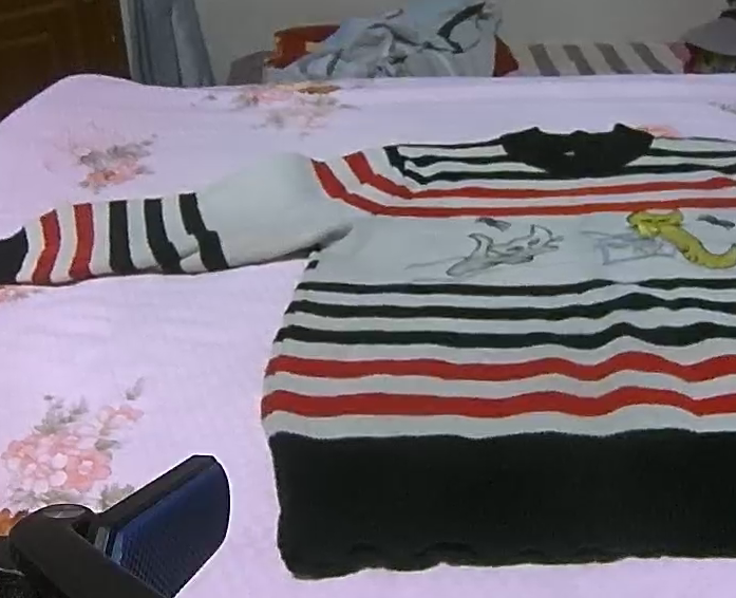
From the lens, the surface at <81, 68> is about 95.3in away.
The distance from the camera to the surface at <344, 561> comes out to 14.5in.
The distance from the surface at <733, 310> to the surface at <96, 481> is 16.8in.
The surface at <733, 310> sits 19.8in from the camera.
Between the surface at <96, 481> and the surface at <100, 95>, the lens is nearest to the surface at <96, 481>.
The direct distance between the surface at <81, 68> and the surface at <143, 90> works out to 61.7in.
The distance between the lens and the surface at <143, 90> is 41.9in.
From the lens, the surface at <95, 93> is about 41.0in away.
